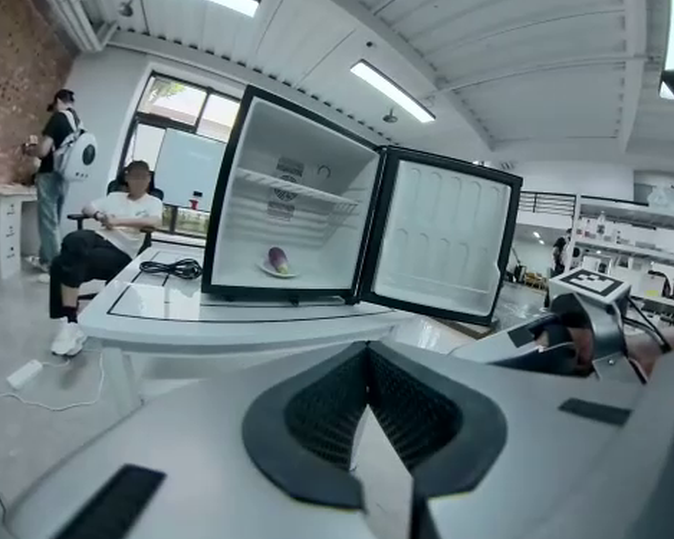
Of point column 194, row 214 and point column 359, row 276, the one with the larger depth is point column 194, row 214.
Of point column 359, row 222 and point column 520, row 247, nearest the camera position is point column 359, row 222.
Between point column 519, row 312 and point column 252, row 69, the one closer to the camera is point column 252, row 69.
The camera depth at point column 359, row 111 is 2.85 metres.
